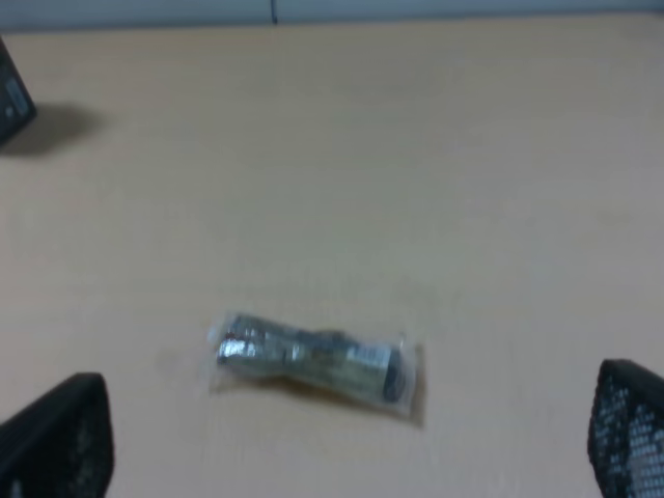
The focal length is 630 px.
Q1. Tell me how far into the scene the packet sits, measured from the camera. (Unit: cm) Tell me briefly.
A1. Estimated at 37.0cm.

